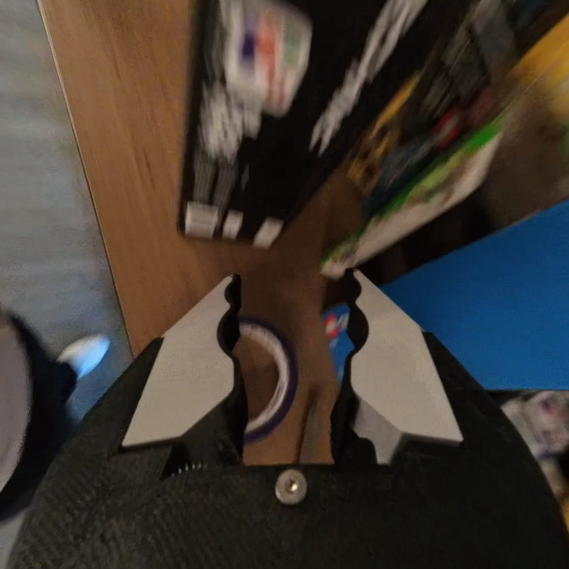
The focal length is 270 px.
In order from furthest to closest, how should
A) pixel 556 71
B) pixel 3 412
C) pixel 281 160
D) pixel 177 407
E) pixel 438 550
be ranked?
pixel 3 412, pixel 556 71, pixel 281 160, pixel 177 407, pixel 438 550

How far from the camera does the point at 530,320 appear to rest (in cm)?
11.7

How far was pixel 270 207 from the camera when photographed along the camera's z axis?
21.1 cm

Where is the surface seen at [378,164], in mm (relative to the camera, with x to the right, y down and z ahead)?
(108, -135, 311)

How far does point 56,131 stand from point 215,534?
6.250 feet

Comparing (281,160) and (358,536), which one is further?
(281,160)

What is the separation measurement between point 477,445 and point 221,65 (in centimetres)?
15.3

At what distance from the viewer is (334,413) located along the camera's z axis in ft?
0.825

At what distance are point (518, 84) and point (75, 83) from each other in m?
0.384

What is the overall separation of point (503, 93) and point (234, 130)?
24.3cm

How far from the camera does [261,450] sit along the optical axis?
0.721 feet

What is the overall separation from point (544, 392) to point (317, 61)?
0.223 m

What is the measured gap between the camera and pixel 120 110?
0.855 feet

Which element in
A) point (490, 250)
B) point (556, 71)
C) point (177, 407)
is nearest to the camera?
point (177, 407)

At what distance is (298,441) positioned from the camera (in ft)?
0.769

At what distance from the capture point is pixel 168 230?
0.246 metres

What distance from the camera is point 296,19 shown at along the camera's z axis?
10.1 cm

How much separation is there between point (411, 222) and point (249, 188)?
4.56 inches

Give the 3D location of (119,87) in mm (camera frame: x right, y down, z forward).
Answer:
(-151, -181, 267)

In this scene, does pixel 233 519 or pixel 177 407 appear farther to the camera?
pixel 177 407

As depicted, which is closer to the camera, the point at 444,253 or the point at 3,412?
the point at 444,253

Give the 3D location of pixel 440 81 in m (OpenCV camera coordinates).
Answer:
(0.136, -0.175, 0.238)

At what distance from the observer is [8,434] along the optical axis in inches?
11.37
